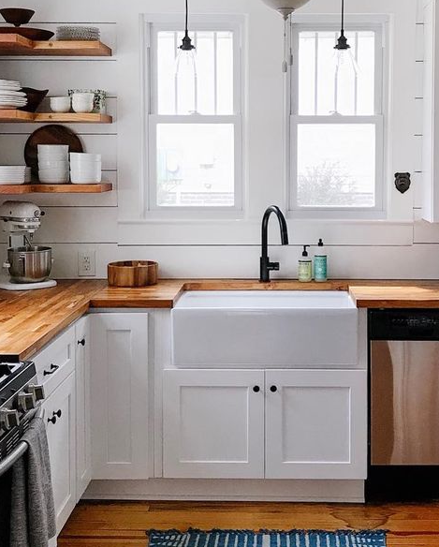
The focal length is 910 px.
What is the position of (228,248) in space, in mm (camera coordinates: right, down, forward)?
(48, -125, 4605)

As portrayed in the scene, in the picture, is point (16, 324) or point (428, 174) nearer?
point (16, 324)

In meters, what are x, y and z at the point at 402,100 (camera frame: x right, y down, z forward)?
(0.90, -0.86, 4.47)

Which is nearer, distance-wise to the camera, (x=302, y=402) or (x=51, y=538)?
(x=51, y=538)

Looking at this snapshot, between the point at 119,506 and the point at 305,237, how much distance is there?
62.2 inches

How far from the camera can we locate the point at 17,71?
4.58m

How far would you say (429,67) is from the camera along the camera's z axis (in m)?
4.27

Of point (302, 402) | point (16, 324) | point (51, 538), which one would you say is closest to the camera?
point (51, 538)

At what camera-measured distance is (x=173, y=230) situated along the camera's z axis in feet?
15.1

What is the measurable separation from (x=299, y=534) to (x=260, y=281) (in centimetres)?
128

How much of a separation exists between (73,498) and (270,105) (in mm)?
2097

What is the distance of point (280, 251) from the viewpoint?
4595 mm

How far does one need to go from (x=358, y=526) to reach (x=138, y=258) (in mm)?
1727

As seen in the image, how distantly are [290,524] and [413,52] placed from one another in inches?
91.2

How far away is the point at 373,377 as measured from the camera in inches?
155

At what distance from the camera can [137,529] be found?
383 centimetres

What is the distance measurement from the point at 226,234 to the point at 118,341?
2.97 feet

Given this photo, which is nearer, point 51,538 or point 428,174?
point 51,538

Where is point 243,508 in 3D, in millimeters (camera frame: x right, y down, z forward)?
(108, 1037, 4036)

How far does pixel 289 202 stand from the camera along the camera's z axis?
4.62m

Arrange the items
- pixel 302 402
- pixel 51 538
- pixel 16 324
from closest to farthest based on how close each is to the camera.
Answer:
pixel 51 538
pixel 16 324
pixel 302 402

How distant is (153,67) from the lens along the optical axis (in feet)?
15.1

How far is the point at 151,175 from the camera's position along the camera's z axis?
4.64 metres
